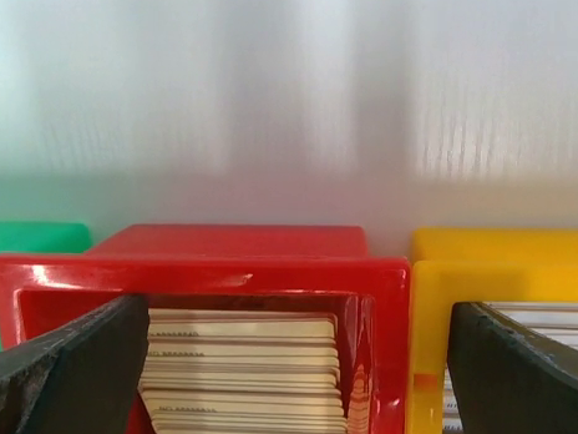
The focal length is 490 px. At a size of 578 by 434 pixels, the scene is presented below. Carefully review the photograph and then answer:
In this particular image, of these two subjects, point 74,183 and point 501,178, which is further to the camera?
point 74,183

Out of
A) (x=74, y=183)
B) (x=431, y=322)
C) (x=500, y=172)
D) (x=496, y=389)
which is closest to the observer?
(x=496, y=389)

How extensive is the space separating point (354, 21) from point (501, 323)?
0.128m

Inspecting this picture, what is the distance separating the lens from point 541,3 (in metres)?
0.179

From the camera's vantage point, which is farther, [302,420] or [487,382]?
[302,420]

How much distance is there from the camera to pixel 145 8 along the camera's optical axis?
19.6 centimetres

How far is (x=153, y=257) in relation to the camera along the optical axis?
0.135 meters

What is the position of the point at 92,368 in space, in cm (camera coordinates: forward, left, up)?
(10.8, 4.3, -3.3)

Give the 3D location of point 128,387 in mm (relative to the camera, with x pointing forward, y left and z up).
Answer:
(131, 43, -46)

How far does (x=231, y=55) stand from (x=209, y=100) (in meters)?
0.020

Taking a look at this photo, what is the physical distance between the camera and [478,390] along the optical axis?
0.379ft

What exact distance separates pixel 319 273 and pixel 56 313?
82 millimetres

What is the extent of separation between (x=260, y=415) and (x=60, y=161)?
0.139 meters

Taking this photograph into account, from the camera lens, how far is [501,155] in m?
0.192

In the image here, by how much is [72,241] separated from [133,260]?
0.085 meters

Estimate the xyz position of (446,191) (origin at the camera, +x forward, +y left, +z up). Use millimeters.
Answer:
(198, -65, 10)

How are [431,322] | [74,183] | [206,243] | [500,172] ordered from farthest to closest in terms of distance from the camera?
1. [74,183]
2. [500,172]
3. [206,243]
4. [431,322]

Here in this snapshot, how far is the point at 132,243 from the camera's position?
0.576 feet

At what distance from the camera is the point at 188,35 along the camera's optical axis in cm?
19.6

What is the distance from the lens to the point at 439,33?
0.609 ft

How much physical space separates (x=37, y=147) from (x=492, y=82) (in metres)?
0.189

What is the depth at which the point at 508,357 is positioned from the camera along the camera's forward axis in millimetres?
99

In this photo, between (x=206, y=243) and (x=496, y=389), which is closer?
(x=496, y=389)
